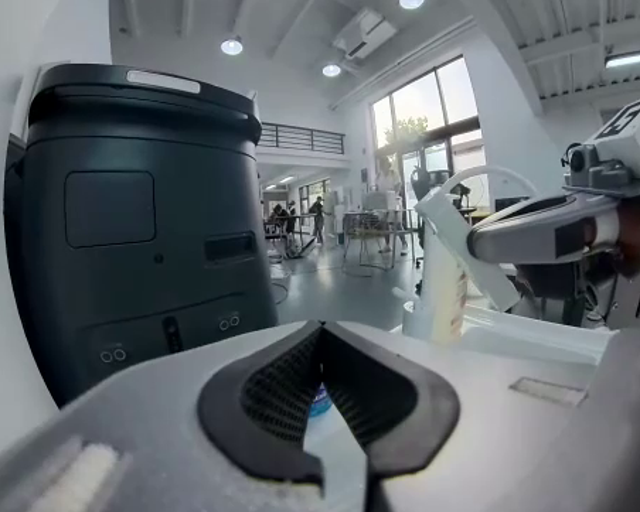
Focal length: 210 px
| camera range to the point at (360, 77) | 182.0 inches. |
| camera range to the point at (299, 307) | 74.7 inches. |
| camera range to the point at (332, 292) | 86.5 inches. |
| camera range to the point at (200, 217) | 14.9 inches. |
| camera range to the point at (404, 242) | 133.9 inches. |
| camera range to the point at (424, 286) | 14.2 inches. |
